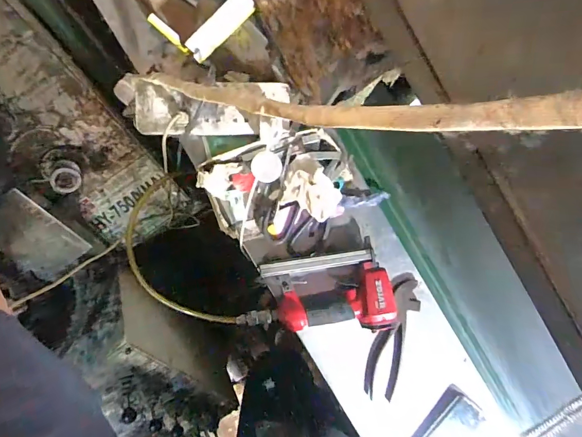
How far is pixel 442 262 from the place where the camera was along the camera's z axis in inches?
24.13

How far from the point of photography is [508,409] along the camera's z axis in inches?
24.05

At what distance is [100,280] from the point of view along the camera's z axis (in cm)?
59.6

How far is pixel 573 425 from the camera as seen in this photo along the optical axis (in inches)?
23.29

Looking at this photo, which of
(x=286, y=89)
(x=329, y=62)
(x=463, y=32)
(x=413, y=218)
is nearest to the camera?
(x=463, y=32)

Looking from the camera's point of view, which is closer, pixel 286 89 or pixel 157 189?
pixel 286 89

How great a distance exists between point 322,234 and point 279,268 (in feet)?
0.28

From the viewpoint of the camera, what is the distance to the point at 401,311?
23.03 inches

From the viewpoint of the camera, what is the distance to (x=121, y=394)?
0.55 meters

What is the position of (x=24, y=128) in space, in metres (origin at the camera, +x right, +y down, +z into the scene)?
(-0.360, -0.121, 0.515)

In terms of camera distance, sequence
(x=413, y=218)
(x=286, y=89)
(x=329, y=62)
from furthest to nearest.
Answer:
1. (x=413, y=218)
2. (x=286, y=89)
3. (x=329, y=62)

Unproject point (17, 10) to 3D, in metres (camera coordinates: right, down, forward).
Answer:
(-0.326, -0.248, 0.455)

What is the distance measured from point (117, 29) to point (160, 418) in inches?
22.92

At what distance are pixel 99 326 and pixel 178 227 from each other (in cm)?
23.3

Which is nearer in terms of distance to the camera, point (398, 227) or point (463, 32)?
point (463, 32)

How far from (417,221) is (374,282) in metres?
0.14

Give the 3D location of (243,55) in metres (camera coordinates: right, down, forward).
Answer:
(-0.070, -0.241, 0.567)

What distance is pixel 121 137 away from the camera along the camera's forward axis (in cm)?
58.8

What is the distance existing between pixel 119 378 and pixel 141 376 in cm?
4.1

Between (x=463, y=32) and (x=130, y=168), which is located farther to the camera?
(x=130, y=168)

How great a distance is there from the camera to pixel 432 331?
2.071 feet

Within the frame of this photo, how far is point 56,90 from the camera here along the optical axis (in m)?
0.52

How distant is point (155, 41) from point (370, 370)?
1.877 ft
